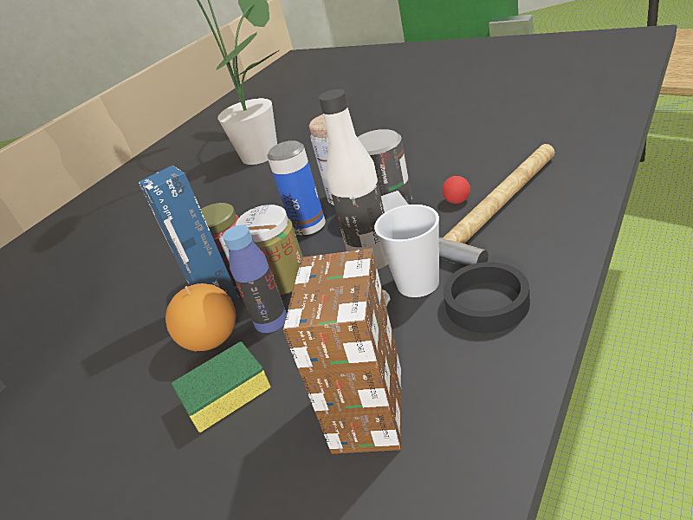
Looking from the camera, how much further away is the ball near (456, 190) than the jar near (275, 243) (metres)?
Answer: 0.108 m
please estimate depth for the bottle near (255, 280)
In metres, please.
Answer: 0.653 m
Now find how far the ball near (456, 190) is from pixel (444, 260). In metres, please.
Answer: 0.126 m
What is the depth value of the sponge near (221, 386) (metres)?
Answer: 0.596 m
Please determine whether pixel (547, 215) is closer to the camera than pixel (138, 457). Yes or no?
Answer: no
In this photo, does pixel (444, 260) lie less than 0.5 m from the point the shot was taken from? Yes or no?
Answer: no
